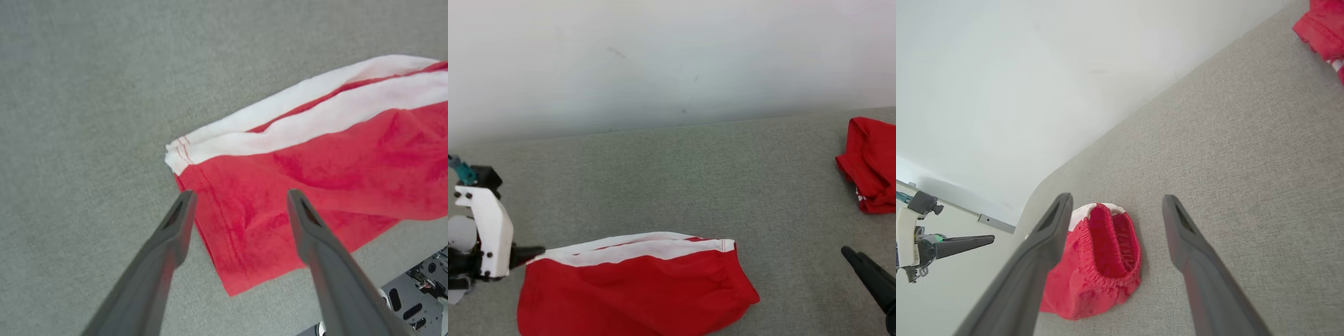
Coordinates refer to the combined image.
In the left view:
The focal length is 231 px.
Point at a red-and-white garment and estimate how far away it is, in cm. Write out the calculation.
Pixel: (358, 153)
Opposite edges: (333, 69), (393, 225)
Apparent span = √((393 − 333)² + (225 − 69)²) = 167 px
Physical span ≈ 14.8 cm
Distance = focal length × physical span ÷ apparent span = 231 × 14.8 ÷ 167 = 20.5 cm
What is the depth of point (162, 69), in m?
0.18
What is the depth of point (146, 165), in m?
0.17
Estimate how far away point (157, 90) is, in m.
0.17
